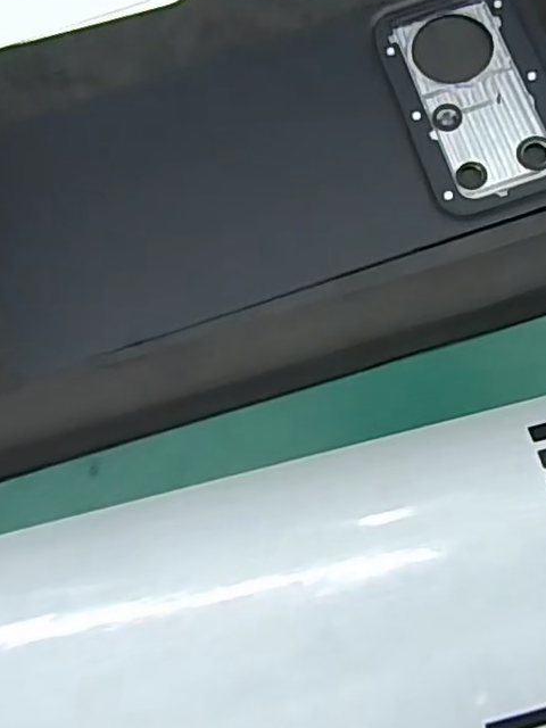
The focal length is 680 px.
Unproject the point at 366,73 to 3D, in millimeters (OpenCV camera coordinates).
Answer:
(26, -81, 181)

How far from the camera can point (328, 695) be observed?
0.570 ft

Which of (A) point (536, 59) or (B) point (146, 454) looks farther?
(B) point (146, 454)

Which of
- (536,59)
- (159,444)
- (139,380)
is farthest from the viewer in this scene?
(159,444)

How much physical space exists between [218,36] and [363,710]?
0.597ft

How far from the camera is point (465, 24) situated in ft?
0.584

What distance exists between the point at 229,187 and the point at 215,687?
12.6cm

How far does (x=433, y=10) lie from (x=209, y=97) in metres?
0.068

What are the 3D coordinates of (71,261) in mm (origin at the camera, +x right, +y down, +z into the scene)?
(-52, -28, 185)

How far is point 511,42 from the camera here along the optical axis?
0.173 m

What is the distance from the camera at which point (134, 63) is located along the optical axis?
196mm

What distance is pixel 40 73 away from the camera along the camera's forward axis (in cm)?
20.0

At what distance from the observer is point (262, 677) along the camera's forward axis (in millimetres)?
178

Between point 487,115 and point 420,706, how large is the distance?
0.490ft

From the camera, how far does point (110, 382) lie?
0.490 ft

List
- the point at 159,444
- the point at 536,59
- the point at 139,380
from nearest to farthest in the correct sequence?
the point at 139,380
the point at 536,59
the point at 159,444

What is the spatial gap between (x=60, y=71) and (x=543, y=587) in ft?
0.627

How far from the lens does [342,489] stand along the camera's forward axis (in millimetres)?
186

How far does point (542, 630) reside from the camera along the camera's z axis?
16.6cm

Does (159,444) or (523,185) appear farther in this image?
(159,444)

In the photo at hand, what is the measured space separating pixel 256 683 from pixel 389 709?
0.033 meters

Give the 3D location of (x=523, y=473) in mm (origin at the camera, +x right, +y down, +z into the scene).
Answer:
(64, 28, 172)

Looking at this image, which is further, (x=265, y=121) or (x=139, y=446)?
(x=139, y=446)
